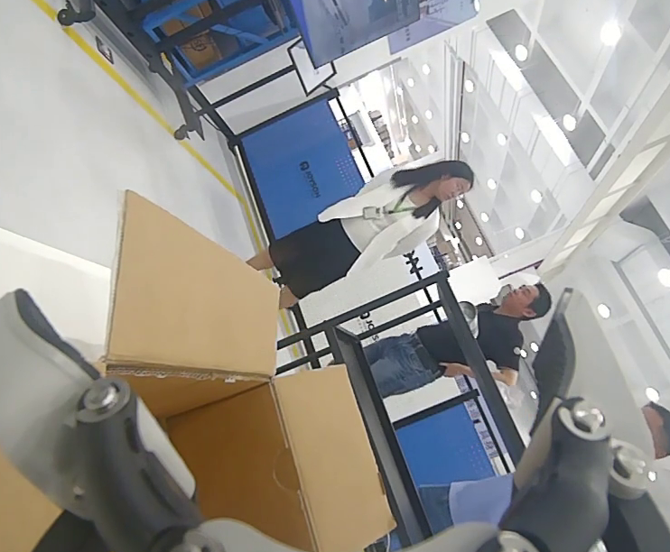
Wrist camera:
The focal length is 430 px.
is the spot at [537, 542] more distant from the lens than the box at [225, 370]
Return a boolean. false
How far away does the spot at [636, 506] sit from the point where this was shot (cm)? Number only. 7.3
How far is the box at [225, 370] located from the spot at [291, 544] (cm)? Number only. 23.6
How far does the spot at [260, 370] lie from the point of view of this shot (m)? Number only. 0.498
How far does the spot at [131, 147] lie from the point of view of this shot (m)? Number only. 2.127
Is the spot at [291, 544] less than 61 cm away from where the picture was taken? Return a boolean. true
